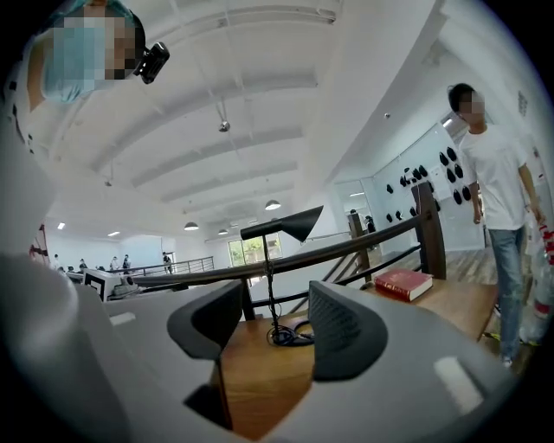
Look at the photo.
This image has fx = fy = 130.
which is nearer, the point at (192,165) or the point at (163,278) point at (163,278)
For this image, determine the depth of the point at (292,101). Measure in metres. Just the number. 2.26
Work out how far the point at (334,167) is from the camera's viewpoint. Measure in metres. Just the number. 2.38
Depth to the point at (249,169), please. Measure in metres. Just the number. 4.50
How far from the camera would you say the point at (255,120) is, in metres? Just the number. 2.65
Calculate the distance from the point at (255,120) to the point at (249,169). Measure in metres. Just the number. 1.98
